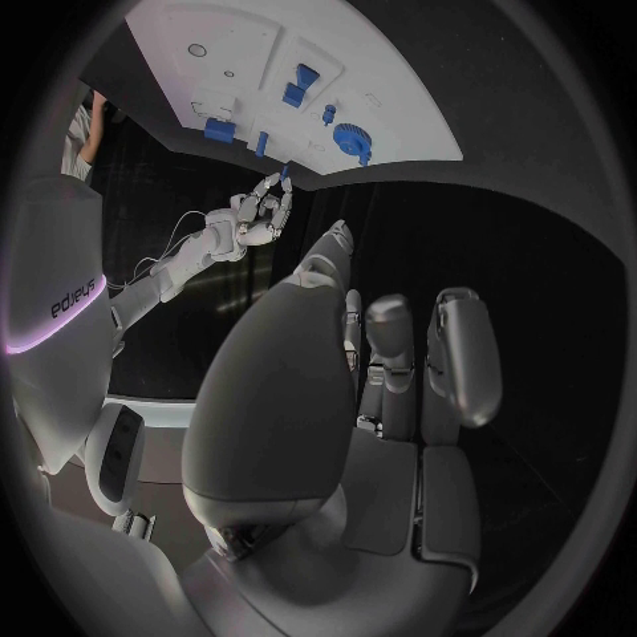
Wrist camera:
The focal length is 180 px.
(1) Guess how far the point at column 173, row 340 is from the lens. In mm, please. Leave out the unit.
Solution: 1126
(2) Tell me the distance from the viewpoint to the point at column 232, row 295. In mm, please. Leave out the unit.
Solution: 1265
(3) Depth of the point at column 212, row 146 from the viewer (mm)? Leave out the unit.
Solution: 385
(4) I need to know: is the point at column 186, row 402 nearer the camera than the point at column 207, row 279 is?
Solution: No
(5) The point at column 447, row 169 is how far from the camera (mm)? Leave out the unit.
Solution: 210
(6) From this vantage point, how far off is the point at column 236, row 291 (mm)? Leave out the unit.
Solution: 1273
